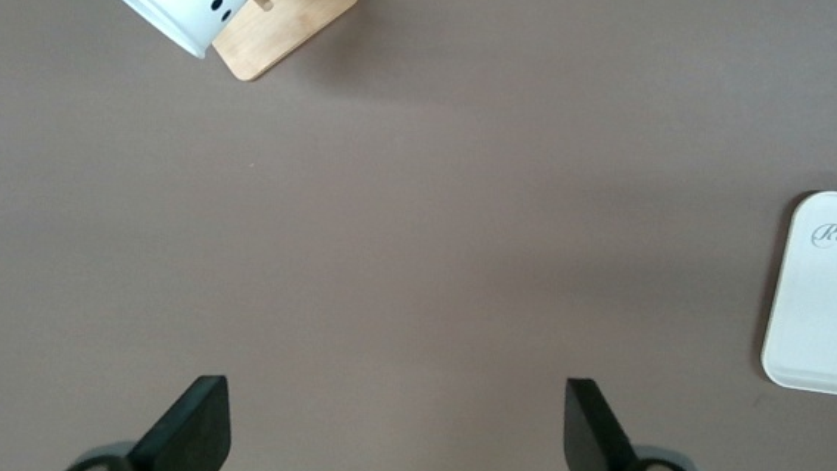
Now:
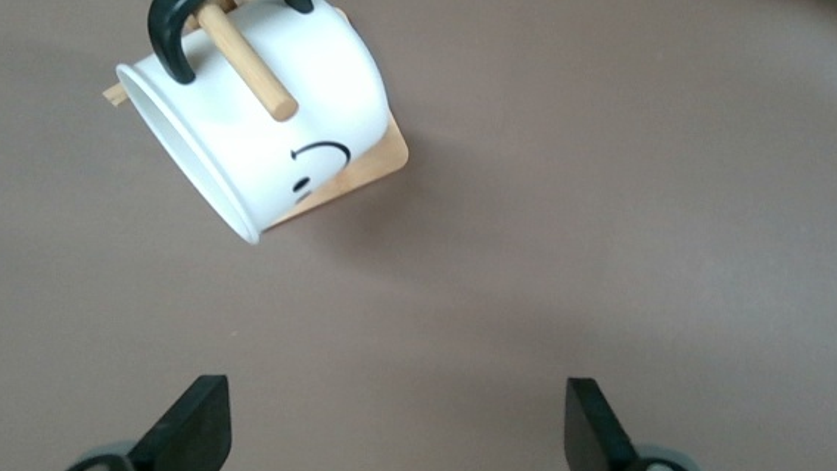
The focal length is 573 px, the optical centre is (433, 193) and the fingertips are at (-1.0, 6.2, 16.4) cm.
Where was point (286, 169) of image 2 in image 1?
out of view
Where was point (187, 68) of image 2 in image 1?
out of view
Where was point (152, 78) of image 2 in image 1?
out of view
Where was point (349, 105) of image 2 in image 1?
out of view
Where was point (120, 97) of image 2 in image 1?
out of view
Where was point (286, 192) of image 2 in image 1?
[206, 10]
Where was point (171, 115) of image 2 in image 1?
out of view
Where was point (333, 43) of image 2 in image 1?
out of view
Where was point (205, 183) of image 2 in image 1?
[154, 19]
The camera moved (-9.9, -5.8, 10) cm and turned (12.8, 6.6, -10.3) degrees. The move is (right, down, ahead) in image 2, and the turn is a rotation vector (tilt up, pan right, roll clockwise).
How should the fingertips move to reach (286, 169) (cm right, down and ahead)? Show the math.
In image 1: out of view, so can't triangulate
Depth ≈ 23.5 cm
Right of the camera = (x − centre x) × depth / focal length = (286 − 433) × 23.5 / 573 = -6.0 cm
Down from the camera = (y − centre y) × depth / focal length = (169 − 193) × 23.5 / 573 = -1.0 cm
Offset = (right, down, depth) − fingertips = (-6.0, -1.0, 23.5) − (-1.0, 6.2, 16.4) = (-5.0, -7.2, 7.1) cm
Between the fingers? no
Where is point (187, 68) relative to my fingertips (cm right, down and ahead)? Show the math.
In image 1: out of view, so can't triangulate
Depth ≈ 21.3 cm
Right of the camera = (x − centre x) × depth / focal length = (187 − 433) × 21.3 / 573 = -9.1 cm
Down from the camera = (y − centre y) × depth / focal length = (68 − 193) × 21.3 / 573 = -4.6 cm
Offset = (right, down, depth) − fingertips = (-9.1, -4.6, 21.3) − (-1.0, 6.2, 16.4) = (-8.1, -10.8, 4.9) cm
Between the fingers? no
